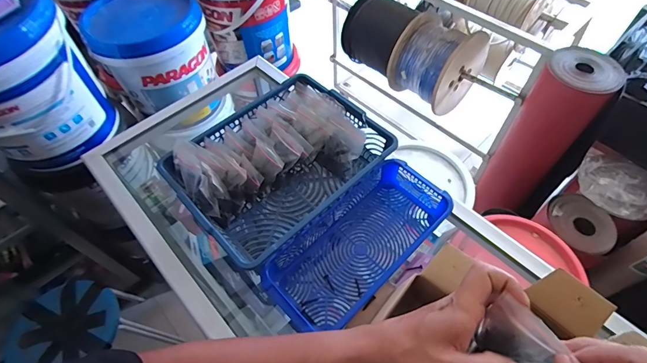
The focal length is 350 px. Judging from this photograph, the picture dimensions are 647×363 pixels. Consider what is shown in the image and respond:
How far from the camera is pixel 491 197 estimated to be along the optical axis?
1.482 metres

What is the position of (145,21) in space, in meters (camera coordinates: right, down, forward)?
(-0.481, -0.435, 0.952)

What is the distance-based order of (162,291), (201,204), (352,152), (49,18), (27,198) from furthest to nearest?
(162,291), (27,198), (49,18), (352,152), (201,204)

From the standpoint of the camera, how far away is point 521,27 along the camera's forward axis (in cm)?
116.4

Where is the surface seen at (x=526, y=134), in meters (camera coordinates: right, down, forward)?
(0.746, -0.172, 1.272)

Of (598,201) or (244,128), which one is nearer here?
(244,128)

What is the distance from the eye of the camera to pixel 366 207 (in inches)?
21.68

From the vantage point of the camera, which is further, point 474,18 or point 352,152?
point 474,18

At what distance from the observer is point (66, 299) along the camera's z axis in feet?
3.769

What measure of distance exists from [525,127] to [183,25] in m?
1.164

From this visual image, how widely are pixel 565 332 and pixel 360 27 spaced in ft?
4.652

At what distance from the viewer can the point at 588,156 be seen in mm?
1231

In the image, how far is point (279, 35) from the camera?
1169mm

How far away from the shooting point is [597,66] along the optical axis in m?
1.039

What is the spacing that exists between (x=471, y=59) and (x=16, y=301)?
1894mm

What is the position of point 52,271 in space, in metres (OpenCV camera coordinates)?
(-0.989, 0.328, 1.317)

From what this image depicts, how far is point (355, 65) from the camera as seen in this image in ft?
6.950

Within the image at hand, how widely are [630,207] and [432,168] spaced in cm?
71.0

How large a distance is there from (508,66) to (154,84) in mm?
1780

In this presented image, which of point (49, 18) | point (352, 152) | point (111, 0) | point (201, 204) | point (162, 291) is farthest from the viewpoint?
point (162, 291)

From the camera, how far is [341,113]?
58.2cm

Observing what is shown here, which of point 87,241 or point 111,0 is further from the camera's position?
point 87,241

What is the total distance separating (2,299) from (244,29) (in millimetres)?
1258
